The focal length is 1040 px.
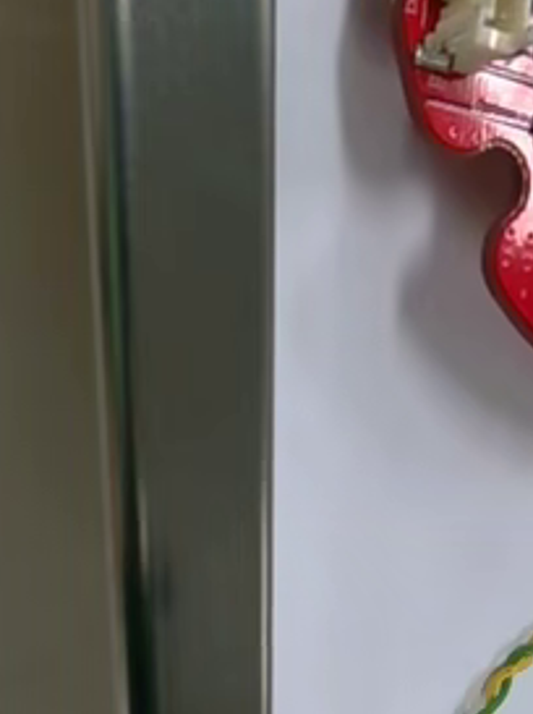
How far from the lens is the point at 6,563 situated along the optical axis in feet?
0.383

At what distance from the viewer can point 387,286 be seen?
5.21 inches

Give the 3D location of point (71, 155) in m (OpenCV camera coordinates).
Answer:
(-0.021, -0.021, 0.111)

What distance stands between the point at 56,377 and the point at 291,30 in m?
0.047

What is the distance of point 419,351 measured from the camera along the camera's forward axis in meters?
0.137

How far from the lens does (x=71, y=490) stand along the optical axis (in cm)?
11.8

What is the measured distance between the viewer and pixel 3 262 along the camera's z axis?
4.31 inches

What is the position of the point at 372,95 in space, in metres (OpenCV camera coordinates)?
(0.012, -0.030, 0.126)

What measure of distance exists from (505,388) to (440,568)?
27 millimetres

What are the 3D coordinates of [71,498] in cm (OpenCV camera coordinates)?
(-2.3, 1.6, 11.8)

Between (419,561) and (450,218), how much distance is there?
4.7cm

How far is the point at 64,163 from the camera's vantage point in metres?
0.110

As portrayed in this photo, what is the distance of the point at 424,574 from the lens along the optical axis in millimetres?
144

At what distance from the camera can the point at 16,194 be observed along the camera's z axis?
10.9 cm

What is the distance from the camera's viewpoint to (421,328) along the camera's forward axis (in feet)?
0.446
